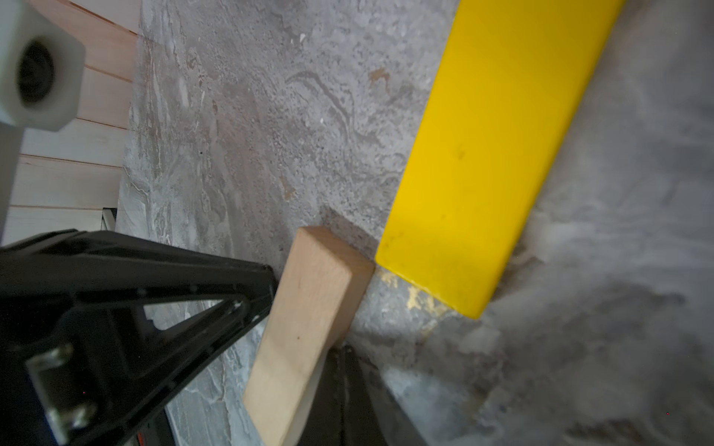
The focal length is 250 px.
Estimate the camera's range to the spot at <359, 262>.
(1) 17.9 centimetres (2) 1.9 centimetres (3) 4.0 centimetres (4) 8.5 centimetres
4
nearer the camera? the spot at <135, 112> or the spot at <313, 277>
(1) the spot at <313, 277> (2) the spot at <135, 112>
1
Camera-to-spot at <333, 335> range?
(1) 6.1 centimetres (2) 4.4 centimetres (3) 8.6 centimetres (4) 12.0 centimetres
3
How far does the spot at <313, 277> sit from the spot at <128, 206>?
(1) 10.6 centimetres (2) 35.7 centimetres (3) 19.4 centimetres
2
Depth check: which is nearer the camera, the spot at <217, 36> or the spot at <177, 174>?
(1) the spot at <217, 36> (2) the spot at <177, 174>
1
Find the distance between the spot at <128, 206> and the camera.
(1) 32.2 centimetres (2) 18.7 centimetres (3) 95.9 centimetres (4) 55.6 centimetres
1
